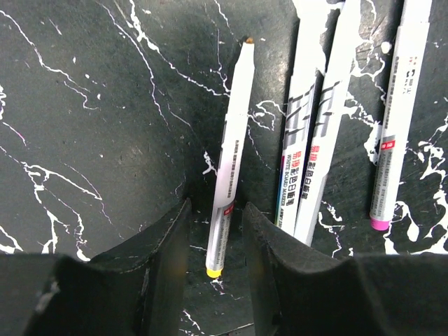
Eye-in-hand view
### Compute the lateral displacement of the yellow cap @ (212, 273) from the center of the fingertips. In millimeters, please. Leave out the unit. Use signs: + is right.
-2

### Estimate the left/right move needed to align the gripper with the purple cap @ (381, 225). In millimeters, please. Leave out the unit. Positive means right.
+88

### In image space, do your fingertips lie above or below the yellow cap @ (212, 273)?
above

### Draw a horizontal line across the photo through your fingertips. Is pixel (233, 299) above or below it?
below

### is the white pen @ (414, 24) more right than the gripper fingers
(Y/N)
Y

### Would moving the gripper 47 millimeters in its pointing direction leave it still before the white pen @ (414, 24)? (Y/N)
N

